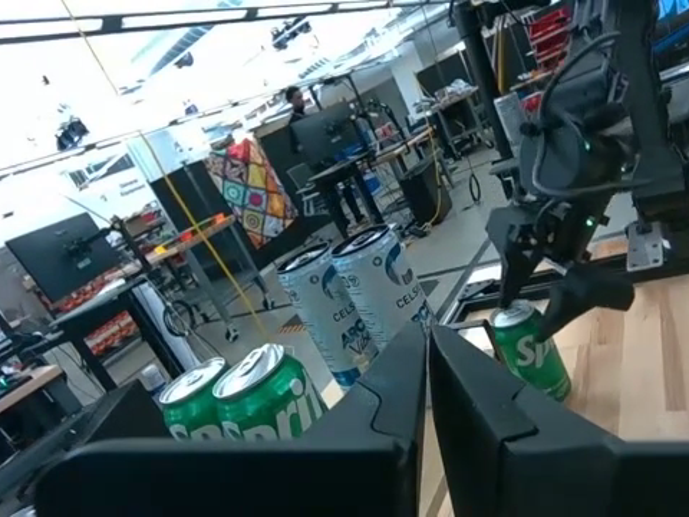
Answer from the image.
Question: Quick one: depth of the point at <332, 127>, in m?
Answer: It's roughly 4.385 m from the lens.

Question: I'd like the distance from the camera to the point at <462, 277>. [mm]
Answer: Roughly 3137 mm from the viewpoint.

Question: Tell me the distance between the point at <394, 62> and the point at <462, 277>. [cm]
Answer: I get 324.3 cm.

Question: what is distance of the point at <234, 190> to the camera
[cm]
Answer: 554.5 cm.

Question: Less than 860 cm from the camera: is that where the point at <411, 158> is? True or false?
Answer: true

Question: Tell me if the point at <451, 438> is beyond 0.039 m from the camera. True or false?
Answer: true

